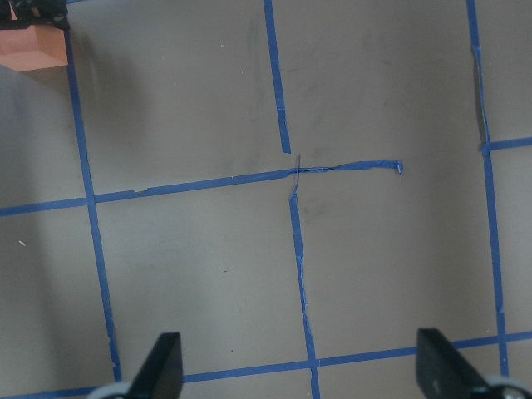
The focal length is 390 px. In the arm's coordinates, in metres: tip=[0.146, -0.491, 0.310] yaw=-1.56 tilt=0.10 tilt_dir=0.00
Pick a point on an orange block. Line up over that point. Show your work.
Orange block: at (36, 47)
Going straight down, the gripper lands at: (280, 246)
Error right in the picture ~ -0.251 m
Error up in the picture ~ 0.222 m
Picture right, in the arm's axes = (cos(yaw), sin(yaw)) = (cos(-1.56), sin(-1.56)) = (0.011, -1.000)
Picture up, in the arm's axes = (-sin(yaw), cos(yaw)) = (1.000, 0.011)
Move = error right * picture right + error up * picture up = -0.251 * (0.011, -1.000) + 0.222 * (1.000, 0.011) = (0.219, 0.253) m
New position = tip + move = (0.146, -0.491) + (0.219, 0.253) = (0.365, -0.238) m
Distance to move = sqrt(0.219**2 + 0.253**2) = 0.335 m
Lined up already (within 0.02 m)? 0.335 >= 0.02, so no
